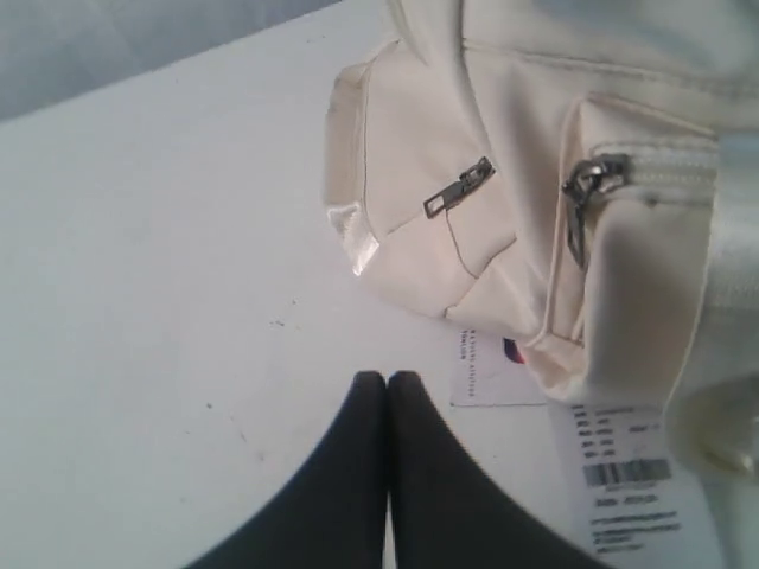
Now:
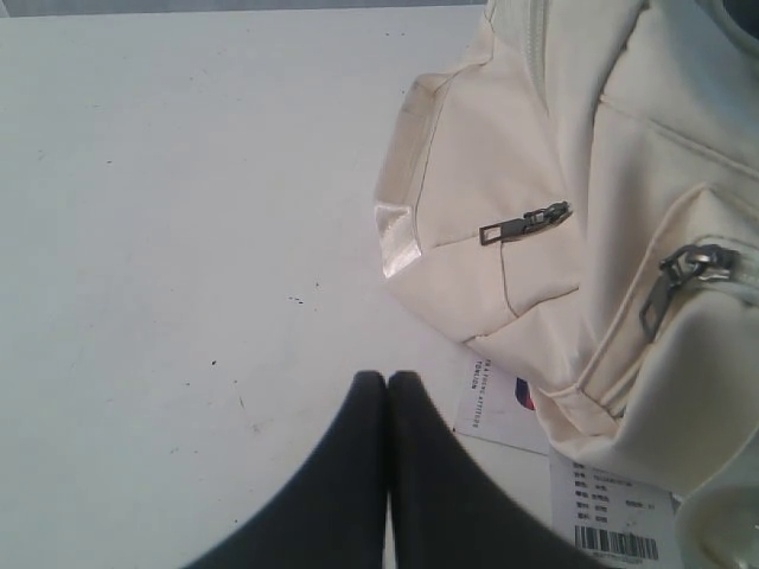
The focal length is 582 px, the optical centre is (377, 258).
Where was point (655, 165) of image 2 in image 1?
[534, 92]
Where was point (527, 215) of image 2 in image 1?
[462, 176]
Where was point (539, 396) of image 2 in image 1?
[524, 349]
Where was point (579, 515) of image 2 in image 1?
[586, 454]
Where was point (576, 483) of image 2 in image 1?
[579, 423]
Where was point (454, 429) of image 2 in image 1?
[452, 404]
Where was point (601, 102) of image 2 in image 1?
[465, 48]
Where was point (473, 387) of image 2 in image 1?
[463, 357]
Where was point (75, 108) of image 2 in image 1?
[36, 202]
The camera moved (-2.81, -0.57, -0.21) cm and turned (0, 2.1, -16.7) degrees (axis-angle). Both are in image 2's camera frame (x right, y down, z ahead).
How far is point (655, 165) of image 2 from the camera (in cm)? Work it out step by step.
Same point in image 1: (534, 92)
Lens distortion: small
With the camera's turn undone = (534, 92) rotated by (0, -2.1, 16.7) degrees = (552, 142)
Shift in x = 552 - 655 = -103 px
Pixels from centre = 552 - 377 = 175 px
Depth = (focal length * move right - pixels from centre * move ahead) / shift = (582 * (-2.81) - 175 * (-0.21)) / (-103) = (-1635.42 - (-36.75)) / (-103) = -1598.67 / (-103) = 15.5 cm
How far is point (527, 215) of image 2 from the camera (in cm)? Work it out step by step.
Same point in image 1: (462, 176)
Lens distortion: small
With the camera's turn undone = (462, 176) rotated by (0, -2.1, 16.7) degrees = (460, 201)
Shift in x = 460 - 527 = -67 px
Pixels from centre = 460 - 377 = 83 px
Depth = (focal length * move right - pixels from centre * move ahead) / shift = (582 * (-2.81) - 83 * (-0.21)) / (-67) = (-1635.42 - (-17.43)) / (-67) = -1617.99 / (-67) = 24.1 cm
